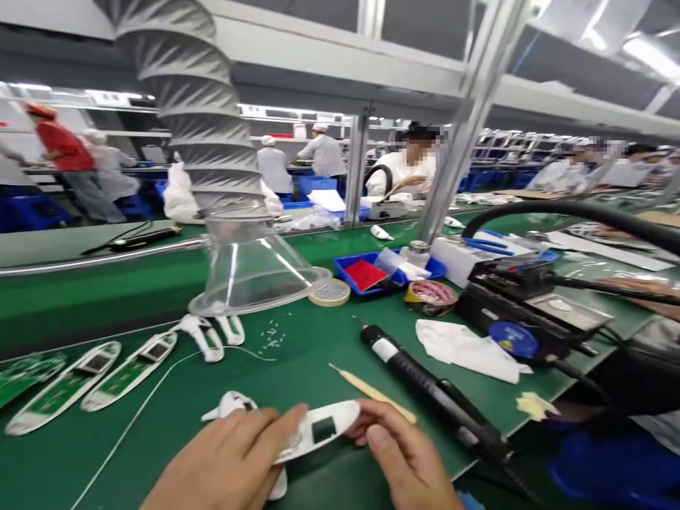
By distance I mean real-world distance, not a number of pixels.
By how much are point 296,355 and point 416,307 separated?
23.4 cm

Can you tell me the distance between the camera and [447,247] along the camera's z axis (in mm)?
501

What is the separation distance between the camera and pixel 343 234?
88.3cm

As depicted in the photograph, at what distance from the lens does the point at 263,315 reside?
1.278ft

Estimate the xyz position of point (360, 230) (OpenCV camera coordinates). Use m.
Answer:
(0.088, -0.141, 0.957)

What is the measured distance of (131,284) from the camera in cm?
40.1

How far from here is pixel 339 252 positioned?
0.92m

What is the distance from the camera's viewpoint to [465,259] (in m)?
0.48

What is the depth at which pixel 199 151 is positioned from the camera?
0.20m

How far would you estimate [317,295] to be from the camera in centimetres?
43.2

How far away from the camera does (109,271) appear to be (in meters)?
0.40

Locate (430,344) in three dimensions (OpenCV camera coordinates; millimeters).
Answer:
(140, 183, 349)

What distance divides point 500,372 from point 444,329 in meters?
0.09

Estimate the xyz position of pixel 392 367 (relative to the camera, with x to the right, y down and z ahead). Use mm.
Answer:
(71, 202, 303)
